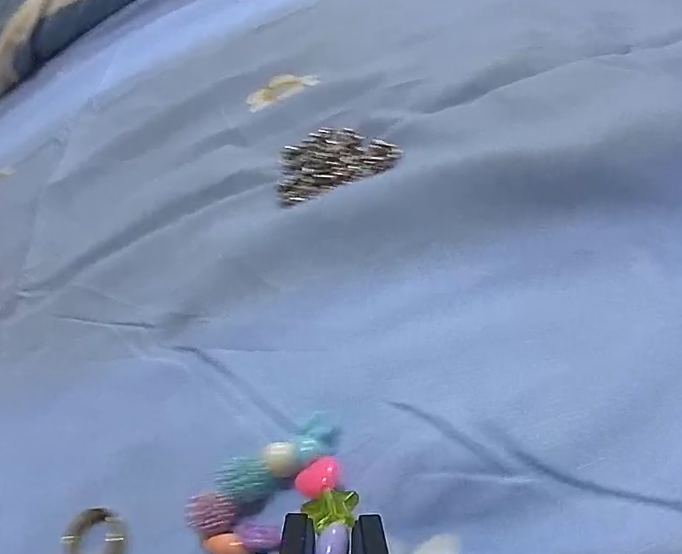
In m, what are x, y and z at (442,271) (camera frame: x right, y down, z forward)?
(0.033, -0.002, 0.176)

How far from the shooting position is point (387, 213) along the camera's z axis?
0.20m

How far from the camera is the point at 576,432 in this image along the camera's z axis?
0.386ft

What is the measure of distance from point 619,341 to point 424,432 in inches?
2.32

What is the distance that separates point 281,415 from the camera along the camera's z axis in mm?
158

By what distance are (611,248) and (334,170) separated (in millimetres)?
130

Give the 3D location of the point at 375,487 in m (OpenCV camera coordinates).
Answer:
(0.009, 0.052, 0.127)

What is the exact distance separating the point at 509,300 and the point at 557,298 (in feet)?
0.05

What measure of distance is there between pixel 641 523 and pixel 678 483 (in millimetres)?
12

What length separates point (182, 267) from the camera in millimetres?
236

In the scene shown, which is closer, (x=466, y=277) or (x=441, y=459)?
(x=441, y=459)

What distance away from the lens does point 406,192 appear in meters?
0.21

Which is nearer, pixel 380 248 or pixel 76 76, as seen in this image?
pixel 380 248

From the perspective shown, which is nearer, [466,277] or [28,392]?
[466,277]

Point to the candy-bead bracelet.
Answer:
(262, 491)

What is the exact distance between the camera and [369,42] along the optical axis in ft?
1.11

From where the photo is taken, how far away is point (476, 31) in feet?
1.00

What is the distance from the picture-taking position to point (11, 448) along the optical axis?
197 millimetres
